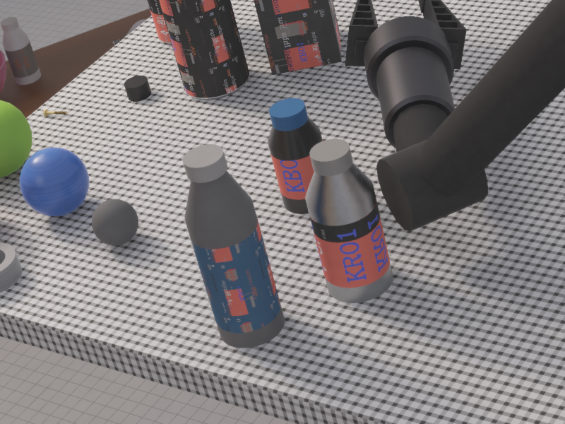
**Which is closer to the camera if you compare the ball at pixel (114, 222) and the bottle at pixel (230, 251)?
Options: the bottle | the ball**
the bottle

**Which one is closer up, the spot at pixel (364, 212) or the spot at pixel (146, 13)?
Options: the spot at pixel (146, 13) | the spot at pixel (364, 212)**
the spot at pixel (364, 212)

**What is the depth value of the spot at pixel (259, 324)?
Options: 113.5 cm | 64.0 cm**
113.5 cm

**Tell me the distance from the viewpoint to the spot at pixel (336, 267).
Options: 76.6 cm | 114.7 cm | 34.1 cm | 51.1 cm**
114.7 cm

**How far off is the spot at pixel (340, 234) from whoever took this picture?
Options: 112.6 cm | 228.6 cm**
112.6 cm

